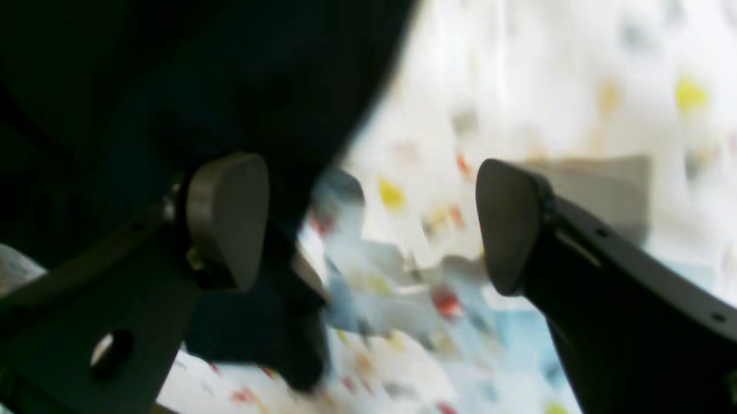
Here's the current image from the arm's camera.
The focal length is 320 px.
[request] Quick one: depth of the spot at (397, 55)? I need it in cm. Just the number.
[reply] 11.9
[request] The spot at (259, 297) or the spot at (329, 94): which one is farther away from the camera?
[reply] spot at (259, 297)
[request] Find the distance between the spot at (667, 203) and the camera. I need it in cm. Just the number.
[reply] 9.7
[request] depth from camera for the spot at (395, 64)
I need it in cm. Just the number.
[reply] 12.0
